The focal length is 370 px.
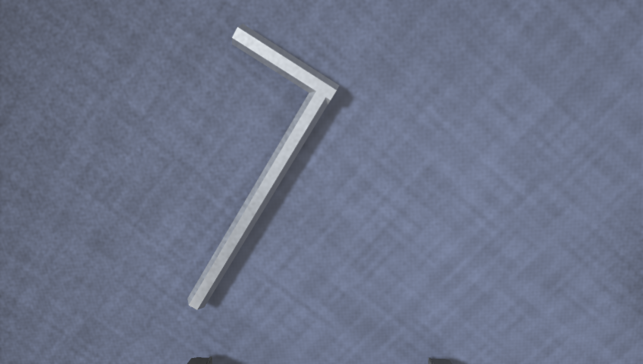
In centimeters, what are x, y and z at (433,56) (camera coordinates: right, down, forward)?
(3.2, -3.6, 10.7)

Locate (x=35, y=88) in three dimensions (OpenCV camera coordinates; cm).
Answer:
(-8.6, -2.8, 11.2)

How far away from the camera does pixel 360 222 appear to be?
0.12 m

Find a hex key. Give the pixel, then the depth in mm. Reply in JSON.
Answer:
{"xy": [279, 158], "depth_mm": 109}

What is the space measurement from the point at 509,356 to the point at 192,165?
0.12 meters

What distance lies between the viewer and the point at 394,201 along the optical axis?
0.12 m

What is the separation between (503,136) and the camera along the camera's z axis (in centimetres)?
11.2

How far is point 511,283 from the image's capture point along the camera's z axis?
0.12 metres

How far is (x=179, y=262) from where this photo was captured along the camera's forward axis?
0.407 ft

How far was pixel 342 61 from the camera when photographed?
0.354 ft

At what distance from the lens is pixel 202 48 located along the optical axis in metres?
0.11

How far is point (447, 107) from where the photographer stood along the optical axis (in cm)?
11.0
